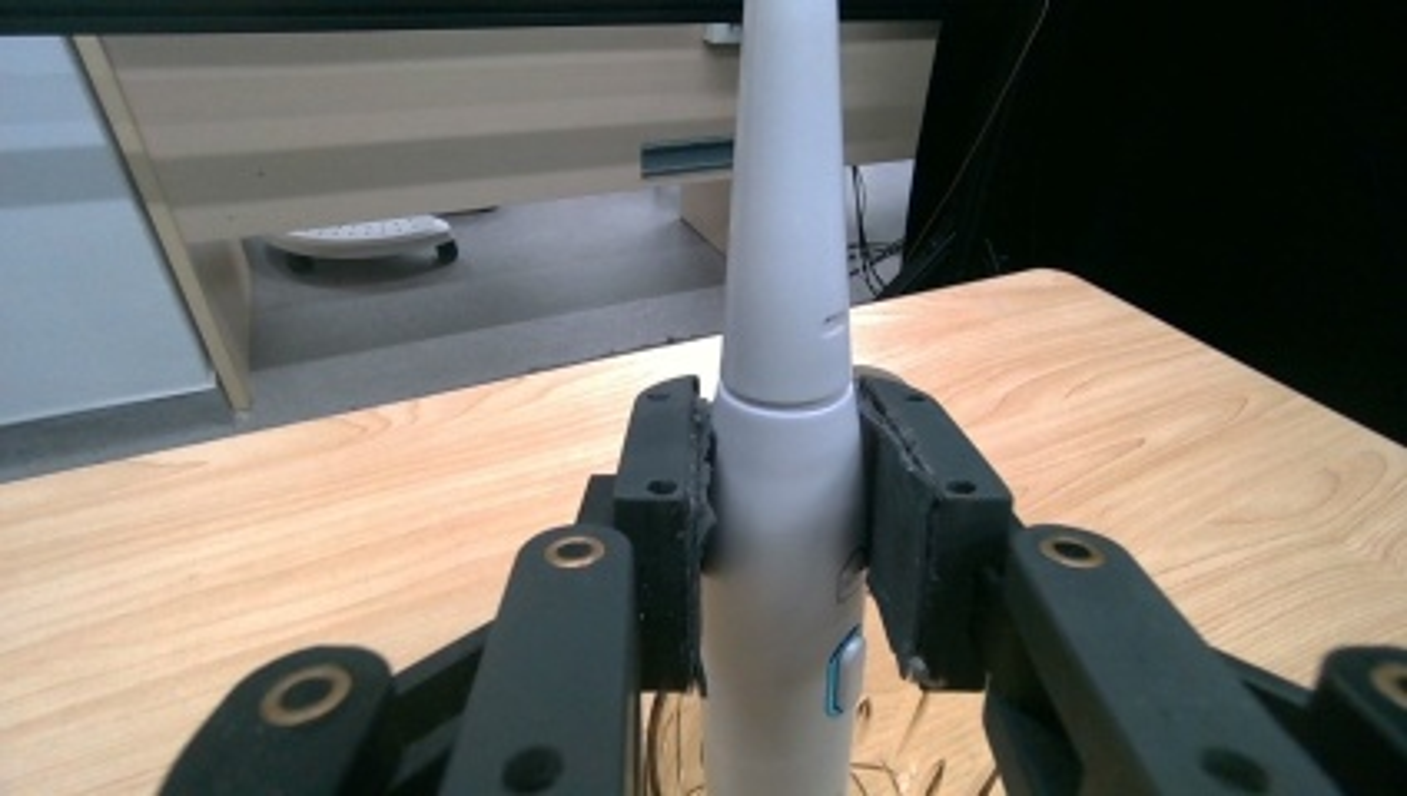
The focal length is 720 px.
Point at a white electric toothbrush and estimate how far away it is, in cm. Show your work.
Pixel: (784, 641)
Edges: (715, 398), (854, 398)
Apparent size = 854 - 715 = 139 px
True size ~ 1.8 cm
Distance from the camera = focal length * true size / apparent size = 720 * 1.8 / 139 = 9.3 cm
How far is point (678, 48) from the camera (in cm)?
125.8
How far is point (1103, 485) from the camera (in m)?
0.354
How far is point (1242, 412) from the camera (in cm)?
41.2
